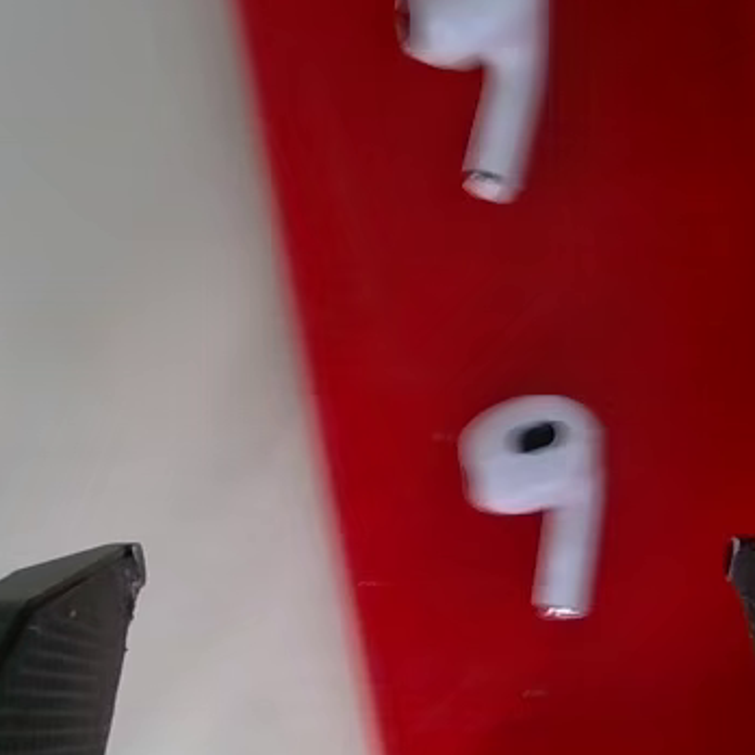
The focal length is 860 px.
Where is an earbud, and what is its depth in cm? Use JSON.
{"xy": [539, 497], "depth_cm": 14.5}
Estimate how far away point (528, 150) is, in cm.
15.3
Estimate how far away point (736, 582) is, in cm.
10.1
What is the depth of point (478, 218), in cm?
15.3
